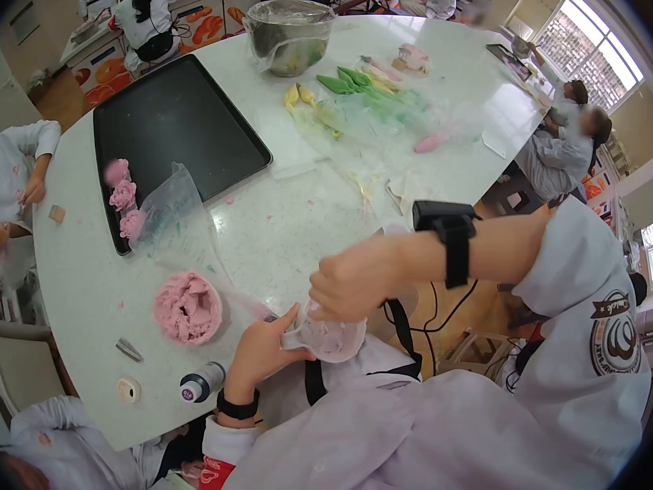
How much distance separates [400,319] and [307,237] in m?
0.289

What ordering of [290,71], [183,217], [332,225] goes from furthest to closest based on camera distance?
[290,71] → [332,225] → [183,217]

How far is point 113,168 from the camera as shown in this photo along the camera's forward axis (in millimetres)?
407

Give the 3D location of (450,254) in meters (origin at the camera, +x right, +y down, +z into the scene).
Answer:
(0.108, 0.009, 0.199)

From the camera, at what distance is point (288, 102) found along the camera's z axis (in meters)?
0.550

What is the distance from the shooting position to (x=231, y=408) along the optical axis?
10.47 inches

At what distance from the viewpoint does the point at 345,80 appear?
61.8 cm

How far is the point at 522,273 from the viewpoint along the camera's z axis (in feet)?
0.535

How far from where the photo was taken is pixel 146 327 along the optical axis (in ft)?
1.231

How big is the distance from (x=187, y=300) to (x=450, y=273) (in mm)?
365

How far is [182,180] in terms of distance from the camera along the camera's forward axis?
1.312ft

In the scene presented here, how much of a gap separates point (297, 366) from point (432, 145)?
625mm

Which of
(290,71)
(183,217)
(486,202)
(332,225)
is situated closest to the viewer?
(183,217)

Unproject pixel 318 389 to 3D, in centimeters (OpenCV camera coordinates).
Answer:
(-1.1, 23.3, 35.7)

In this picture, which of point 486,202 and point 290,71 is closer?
point 290,71

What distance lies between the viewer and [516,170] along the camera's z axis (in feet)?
4.528

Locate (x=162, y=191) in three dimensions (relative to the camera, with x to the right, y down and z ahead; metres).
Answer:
(-0.280, -0.091, 0.358)

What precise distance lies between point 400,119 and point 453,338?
1.336 metres

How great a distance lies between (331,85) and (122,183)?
59.0cm

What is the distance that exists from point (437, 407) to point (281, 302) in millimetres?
322

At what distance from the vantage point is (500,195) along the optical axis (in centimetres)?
156.4

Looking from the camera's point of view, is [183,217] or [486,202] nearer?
[183,217]
